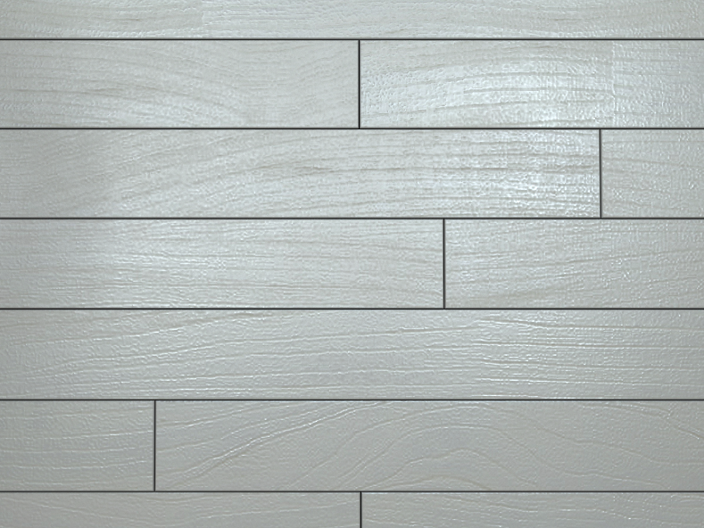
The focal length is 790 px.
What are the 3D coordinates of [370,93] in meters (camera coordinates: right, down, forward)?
(0.03, -0.25, 1.14)

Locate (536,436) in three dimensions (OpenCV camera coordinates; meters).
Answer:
(0.27, 0.25, 1.17)

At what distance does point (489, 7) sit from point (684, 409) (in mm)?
647

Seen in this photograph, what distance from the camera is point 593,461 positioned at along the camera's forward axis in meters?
1.17

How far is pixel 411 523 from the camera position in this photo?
3.82 feet

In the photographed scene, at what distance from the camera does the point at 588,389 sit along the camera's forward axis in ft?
3.83

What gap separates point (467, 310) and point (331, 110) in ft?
1.15

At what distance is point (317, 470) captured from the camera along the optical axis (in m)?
1.16

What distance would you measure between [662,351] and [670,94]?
37cm

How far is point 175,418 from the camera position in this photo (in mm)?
1144

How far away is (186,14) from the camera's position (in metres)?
1.13

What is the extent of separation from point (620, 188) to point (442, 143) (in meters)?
0.27

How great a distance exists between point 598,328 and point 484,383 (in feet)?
0.60

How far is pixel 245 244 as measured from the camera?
1140 millimetres

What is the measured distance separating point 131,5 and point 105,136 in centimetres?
20

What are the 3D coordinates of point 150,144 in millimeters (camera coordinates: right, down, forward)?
(-293, -174, 1131)

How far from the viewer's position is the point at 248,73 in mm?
1134

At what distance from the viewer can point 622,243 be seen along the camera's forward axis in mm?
1165
